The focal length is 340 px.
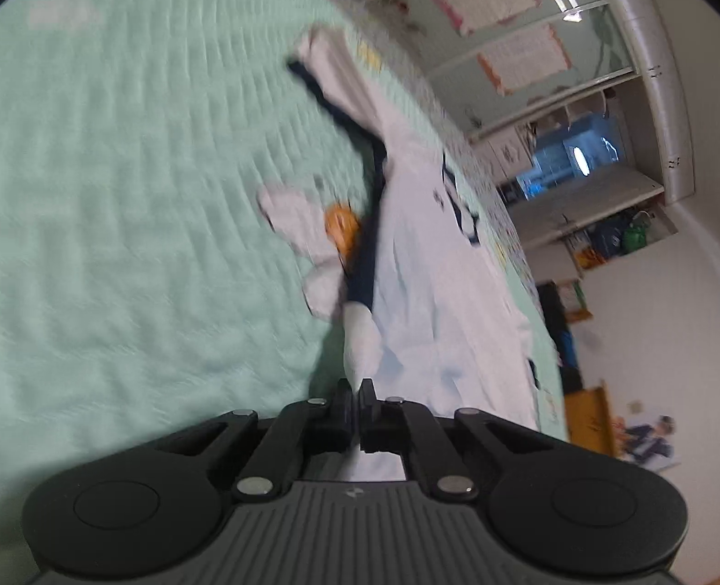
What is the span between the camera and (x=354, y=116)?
0.32m

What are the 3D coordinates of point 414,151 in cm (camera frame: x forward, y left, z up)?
(45.8, -7.9, 20.3)

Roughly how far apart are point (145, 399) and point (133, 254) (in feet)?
0.16

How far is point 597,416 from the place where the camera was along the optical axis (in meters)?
1.37

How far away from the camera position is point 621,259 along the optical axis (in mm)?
2324

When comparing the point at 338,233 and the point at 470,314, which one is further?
the point at 470,314

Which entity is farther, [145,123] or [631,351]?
[631,351]

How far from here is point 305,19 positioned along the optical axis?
0.34 m

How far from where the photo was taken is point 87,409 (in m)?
0.07

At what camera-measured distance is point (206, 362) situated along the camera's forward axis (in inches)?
4.34

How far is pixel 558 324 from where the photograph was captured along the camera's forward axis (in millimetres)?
2044

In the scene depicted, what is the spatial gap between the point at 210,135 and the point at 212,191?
38 mm

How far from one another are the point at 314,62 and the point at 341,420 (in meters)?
0.35

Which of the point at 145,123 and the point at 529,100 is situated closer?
the point at 145,123

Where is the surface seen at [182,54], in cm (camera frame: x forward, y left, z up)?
(14.6, 10.5, 14.4)

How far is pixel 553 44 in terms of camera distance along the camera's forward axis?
156.2 cm

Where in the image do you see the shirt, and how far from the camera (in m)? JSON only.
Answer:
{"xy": [432, 276], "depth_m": 0.324}

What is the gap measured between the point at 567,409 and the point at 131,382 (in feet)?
6.45
